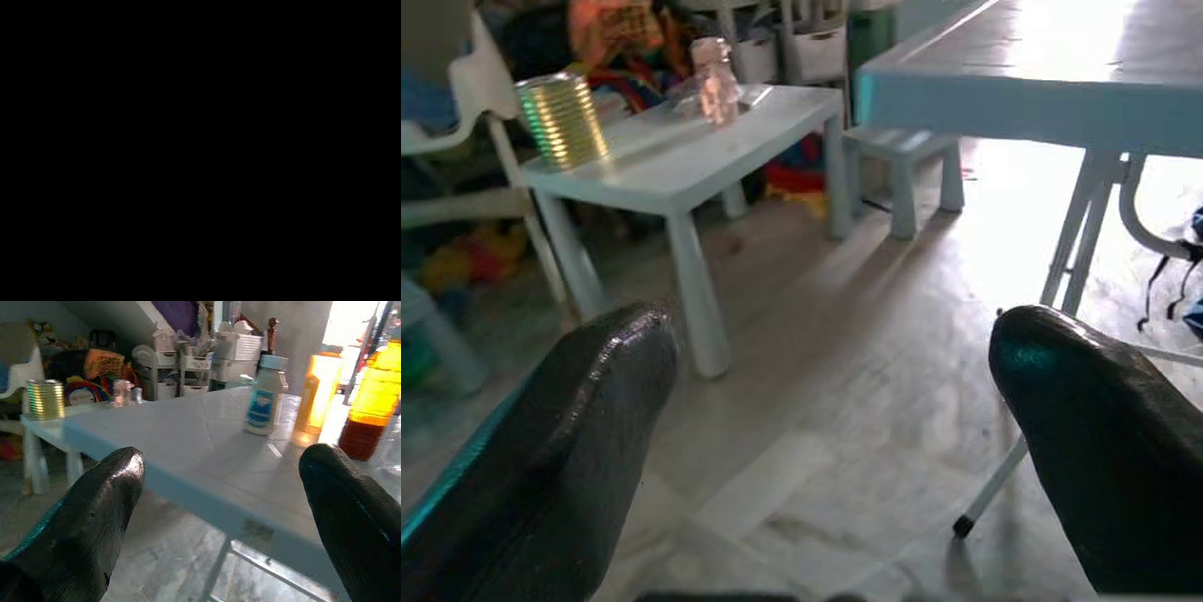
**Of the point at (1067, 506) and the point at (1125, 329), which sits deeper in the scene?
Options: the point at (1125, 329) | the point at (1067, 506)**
the point at (1125, 329)

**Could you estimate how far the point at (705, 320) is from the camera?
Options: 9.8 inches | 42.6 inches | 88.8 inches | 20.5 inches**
42.6 inches

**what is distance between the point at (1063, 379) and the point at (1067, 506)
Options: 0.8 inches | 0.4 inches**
0.8 inches

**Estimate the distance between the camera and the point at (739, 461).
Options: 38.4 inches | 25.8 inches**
38.4 inches

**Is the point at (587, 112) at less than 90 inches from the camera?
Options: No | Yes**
Yes

